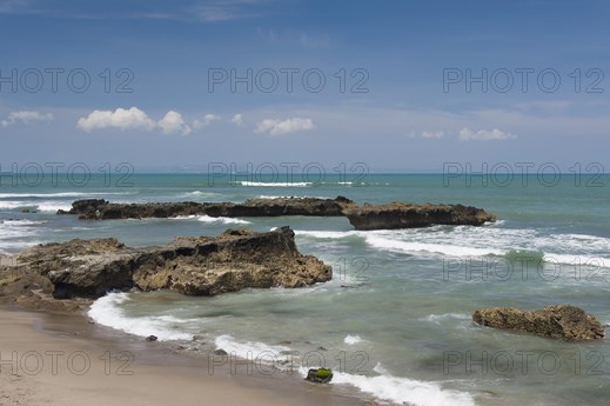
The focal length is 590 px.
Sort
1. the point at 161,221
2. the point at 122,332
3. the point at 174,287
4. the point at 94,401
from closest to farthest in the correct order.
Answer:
the point at 94,401
the point at 122,332
the point at 174,287
the point at 161,221

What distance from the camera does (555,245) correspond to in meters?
26.8

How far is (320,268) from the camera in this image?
1733 cm

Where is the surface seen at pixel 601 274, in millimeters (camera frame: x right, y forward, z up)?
(9802, 19254, -2375)

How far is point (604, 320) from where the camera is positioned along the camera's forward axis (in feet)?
42.9

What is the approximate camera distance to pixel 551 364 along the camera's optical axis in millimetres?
10236

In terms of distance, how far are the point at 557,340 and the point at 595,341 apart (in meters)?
0.70

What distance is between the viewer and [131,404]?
7.92m

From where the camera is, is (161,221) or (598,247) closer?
(598,247)

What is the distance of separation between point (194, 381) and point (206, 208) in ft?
116

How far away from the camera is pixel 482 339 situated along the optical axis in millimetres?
11537

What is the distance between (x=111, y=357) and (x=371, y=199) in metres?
57.3

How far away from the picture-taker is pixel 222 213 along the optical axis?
43.4 m

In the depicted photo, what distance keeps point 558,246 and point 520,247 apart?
7.06 ft

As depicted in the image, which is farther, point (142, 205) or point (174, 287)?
point (142, 205)

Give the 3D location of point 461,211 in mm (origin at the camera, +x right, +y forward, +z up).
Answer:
(9357, 35100, -496)

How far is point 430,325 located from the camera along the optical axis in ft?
41.1

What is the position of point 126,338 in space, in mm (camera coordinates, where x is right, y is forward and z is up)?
(-3535, 11802, -2678)

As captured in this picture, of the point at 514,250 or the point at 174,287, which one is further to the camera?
the point at 514,250

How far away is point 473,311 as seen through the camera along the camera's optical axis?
1381 centimetres

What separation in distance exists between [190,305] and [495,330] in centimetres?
720

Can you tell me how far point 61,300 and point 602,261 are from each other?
18.4 meters

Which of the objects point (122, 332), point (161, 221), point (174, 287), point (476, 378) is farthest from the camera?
point (161, 221)
